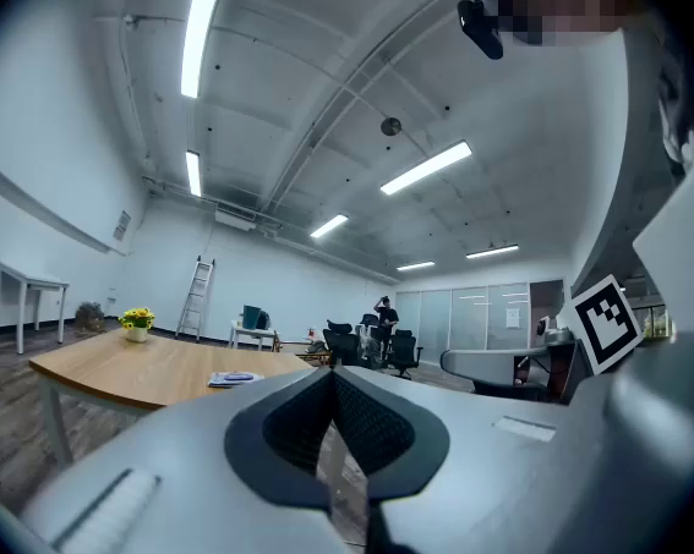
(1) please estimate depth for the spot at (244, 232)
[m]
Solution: around 4.201 m
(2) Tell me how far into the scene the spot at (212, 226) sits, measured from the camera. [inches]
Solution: around 145.5 in
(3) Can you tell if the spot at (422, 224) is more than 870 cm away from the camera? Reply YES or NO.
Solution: NO
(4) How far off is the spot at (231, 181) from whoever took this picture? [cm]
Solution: around 314.8 cm
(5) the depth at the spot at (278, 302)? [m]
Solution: around 4.527 m
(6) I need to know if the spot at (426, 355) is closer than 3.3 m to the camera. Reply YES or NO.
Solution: NO
